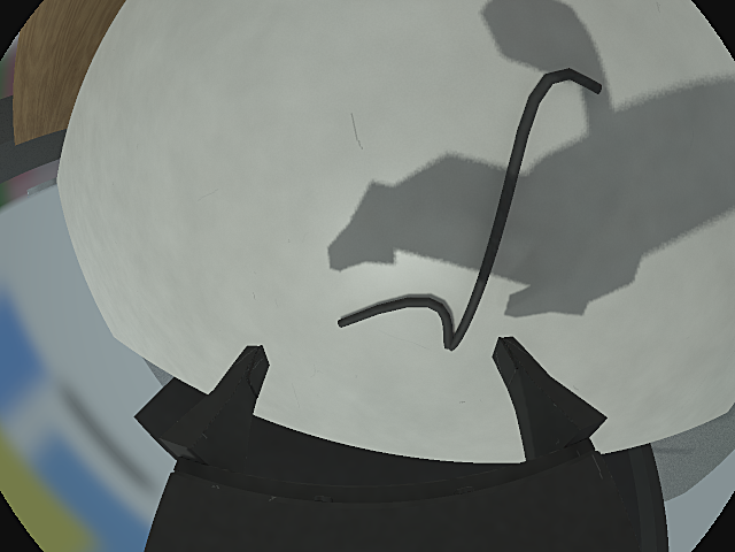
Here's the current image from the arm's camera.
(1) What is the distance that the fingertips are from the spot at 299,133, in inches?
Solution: The spot at 299,133 is located 4.4 inches from the end effector's fingertips.
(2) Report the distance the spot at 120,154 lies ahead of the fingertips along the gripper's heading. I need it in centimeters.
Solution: The fingertips would come level with the spot at 120,154 after a forward move of 13.8 centimeters.
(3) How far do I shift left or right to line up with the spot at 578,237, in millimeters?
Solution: To be in line with the spot at 578,237, the fingertips should slide 90 millimeters to the right.
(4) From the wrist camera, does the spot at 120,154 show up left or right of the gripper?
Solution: The spot at 120,154 lies to the gripper's left.
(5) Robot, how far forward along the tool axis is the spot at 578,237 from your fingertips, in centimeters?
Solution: The approach-axis offset between the TCP and the spot at 578,237 is 1.1 centimeters.
